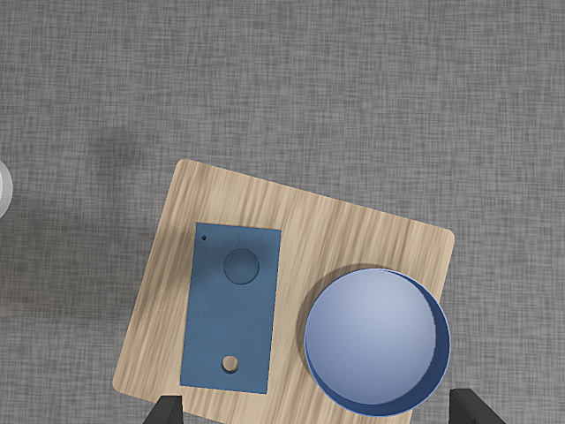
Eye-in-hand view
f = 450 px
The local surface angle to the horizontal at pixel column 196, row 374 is 0°.
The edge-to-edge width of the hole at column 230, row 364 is 19 millimetres.
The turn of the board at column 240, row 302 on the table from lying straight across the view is 85°.
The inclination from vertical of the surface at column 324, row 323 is 90°.
